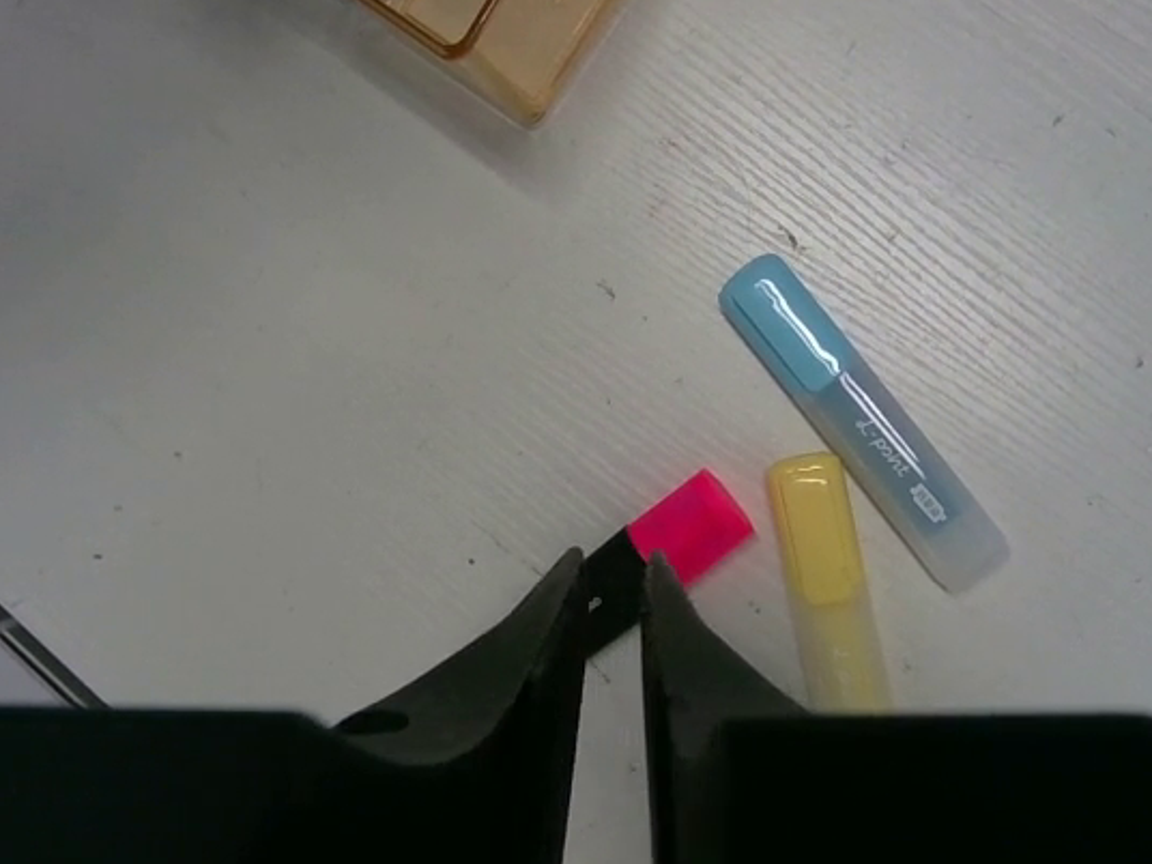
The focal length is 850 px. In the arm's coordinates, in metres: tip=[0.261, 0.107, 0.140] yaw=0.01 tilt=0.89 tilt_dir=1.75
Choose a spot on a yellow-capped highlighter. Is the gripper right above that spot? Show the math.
Yellow-capped highlighter: pixel (817, 542)
Where the gripper would land: (705, 523)
Error right in the image ≈ 0.034 m
Error up in the image ≈ -0.005 m
Image right, in the arm's axes = (cos(yaw), sin(yaw)) = (cos(0.01), sin(0.01)) = (1.000, 0.010)
Image up, in the arm's axes = (-sin(yaw), cos(yaw)) = (-0.010, 1.000)
Move = error right × image right + error up × image up = 0.034 × (1.000, 0.010) + (-0.005) × (-0.010, 1.000) = (0.034, -0.005) m
Goal = tip + move = (0.261, 0.107) + (0.034, -0.005) = (0.295, 0.102) m
Distance to move = √(0.034² + (-0.005)²) = 0.034 m
Lined up (within 0.02 m)? 0.034 ≥ 0.02, so no
